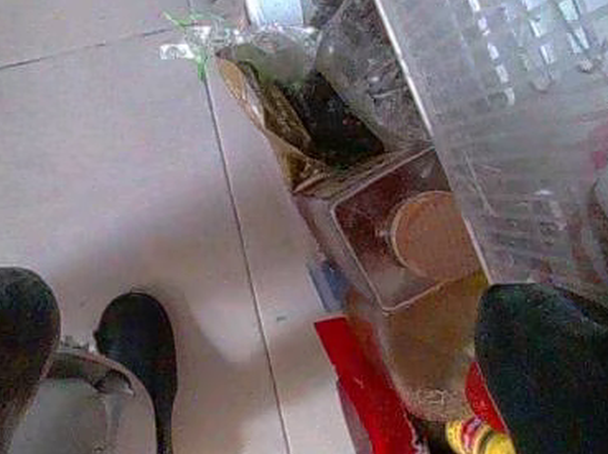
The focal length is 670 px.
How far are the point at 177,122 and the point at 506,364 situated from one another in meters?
0.55

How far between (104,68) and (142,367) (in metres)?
0.27

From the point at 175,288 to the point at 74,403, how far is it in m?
0.36

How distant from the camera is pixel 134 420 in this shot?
340 mm

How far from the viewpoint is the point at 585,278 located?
11.5 cm

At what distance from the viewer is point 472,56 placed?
139 millimetres

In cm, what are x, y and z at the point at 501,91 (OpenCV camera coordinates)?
(3.6, -2.5, 13.1)

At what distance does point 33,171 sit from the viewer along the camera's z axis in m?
0.60

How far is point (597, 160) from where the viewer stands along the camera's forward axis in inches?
4.19

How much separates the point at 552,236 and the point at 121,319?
1.731ft

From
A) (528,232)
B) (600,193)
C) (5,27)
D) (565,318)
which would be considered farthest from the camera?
(5,27)

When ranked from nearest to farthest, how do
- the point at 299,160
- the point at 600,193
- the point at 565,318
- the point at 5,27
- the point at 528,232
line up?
the point at 565,318 → the point at 600,193 → the point at 528,232 → the point at 299,160 → the point at 5,27

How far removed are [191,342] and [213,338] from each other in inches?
0.84

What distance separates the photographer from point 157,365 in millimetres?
589

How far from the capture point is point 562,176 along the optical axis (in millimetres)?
117

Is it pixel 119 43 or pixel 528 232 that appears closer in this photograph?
pixel 528 232

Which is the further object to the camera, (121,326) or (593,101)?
(121,326)

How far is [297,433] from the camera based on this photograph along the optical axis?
0.66 metres

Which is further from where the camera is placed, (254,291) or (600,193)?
(254,291)

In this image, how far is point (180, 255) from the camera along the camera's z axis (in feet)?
2.06

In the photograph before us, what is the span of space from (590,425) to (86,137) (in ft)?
1.93

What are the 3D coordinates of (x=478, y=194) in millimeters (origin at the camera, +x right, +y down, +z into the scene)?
(38, -7, 152)

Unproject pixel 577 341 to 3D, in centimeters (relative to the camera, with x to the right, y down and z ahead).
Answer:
(3.2, 1.3, 8.2)
